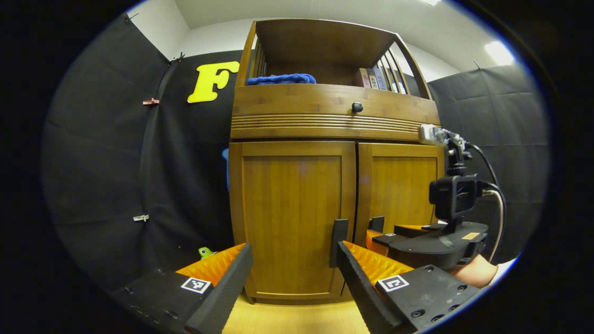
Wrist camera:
Report the depth value at the point at (272, 64). Tell me briefly.
=> Approximately 75.6cm.
What's the range from the camera to the point at (158, 181)? Tell me briefly.
=> 70.8cm.
The point at (301, 156) and the point at (186, 237): which is further from the camera? Tell me briefly.
=> I think the point at (186, 237).
Find the depth of the point at (178, 227). Tell me briefly.
=> That's 74.3cm.
